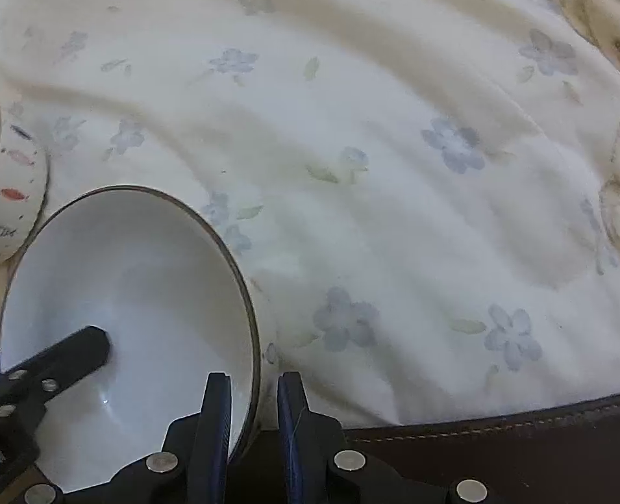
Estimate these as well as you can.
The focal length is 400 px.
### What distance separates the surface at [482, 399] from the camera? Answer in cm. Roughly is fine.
12

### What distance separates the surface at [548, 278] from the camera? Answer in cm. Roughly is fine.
12

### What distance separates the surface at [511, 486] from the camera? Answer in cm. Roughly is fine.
11

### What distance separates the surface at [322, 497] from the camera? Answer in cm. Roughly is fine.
7

